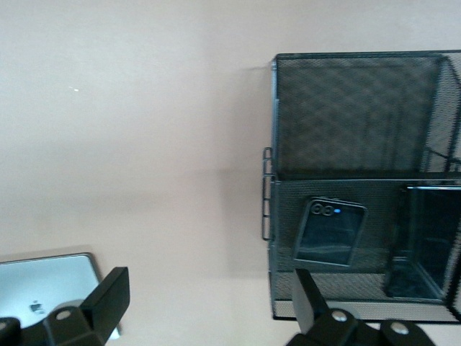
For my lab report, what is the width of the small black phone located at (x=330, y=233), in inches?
3.0in
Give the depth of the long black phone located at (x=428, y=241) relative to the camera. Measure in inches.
13.4in
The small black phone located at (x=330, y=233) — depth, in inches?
13.5in
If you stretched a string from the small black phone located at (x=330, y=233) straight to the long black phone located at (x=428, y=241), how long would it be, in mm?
123mm
